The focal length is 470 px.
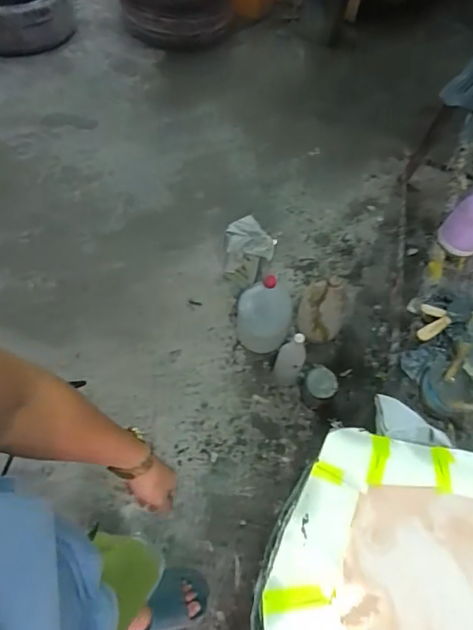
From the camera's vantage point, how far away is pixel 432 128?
6.000ft

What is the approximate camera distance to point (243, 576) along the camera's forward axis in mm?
1253

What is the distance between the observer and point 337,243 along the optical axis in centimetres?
181.5

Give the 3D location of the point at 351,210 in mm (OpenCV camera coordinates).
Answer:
(503, -458, 1968)

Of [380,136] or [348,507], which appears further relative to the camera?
[380,136]

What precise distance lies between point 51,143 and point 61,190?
0.25 meters

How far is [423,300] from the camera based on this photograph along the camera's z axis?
0.83 m

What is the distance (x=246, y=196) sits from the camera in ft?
6.16

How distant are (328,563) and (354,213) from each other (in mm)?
1692

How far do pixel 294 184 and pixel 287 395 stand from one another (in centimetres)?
95.8

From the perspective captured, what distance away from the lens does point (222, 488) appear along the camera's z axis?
1.36 meters

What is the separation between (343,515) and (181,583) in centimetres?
87.1

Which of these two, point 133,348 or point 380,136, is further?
point 380,136

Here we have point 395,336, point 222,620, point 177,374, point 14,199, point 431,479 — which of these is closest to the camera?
point 431,479

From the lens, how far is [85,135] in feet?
6.29

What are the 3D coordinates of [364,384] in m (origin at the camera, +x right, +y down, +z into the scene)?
(0.410, 0.216, 1.490)

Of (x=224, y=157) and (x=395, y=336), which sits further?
(x=224, y=157)

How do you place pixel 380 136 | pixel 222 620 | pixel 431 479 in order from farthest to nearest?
pixel 380 136
pixel 222 620
pixel 431 479

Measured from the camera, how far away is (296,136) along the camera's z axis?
2.05 m

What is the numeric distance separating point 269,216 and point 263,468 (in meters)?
0.95

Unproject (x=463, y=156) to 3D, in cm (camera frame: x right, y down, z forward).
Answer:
(55.3, -38.7, 106.4)

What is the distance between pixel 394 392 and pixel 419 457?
0.26 metres

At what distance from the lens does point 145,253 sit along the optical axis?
1.80 m
